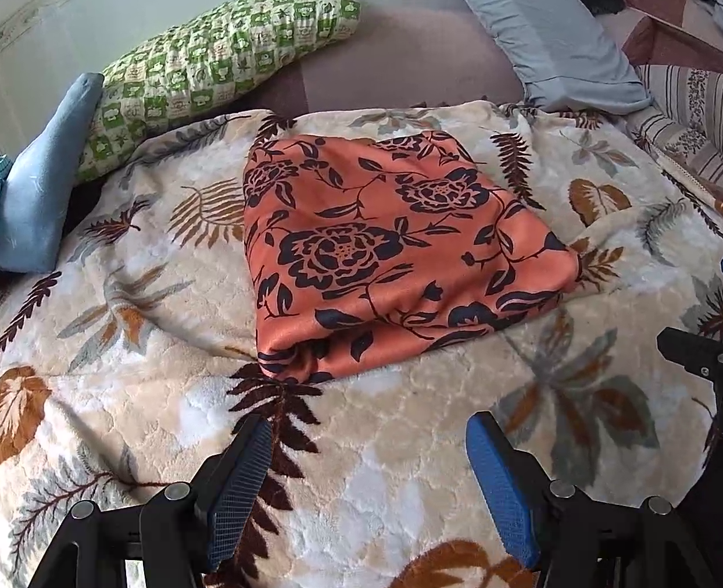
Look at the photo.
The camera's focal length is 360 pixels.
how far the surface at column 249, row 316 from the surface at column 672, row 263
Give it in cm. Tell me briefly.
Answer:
About 43.7 cm, straight-line.
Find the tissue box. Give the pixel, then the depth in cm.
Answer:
The camera can't see the tissue box from here.
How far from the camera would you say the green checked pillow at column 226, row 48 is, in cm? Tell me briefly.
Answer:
Roughly 40.7 cm from the viewpoint.
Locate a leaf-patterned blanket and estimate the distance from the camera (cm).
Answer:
column 132, row 392, 26.4 cm
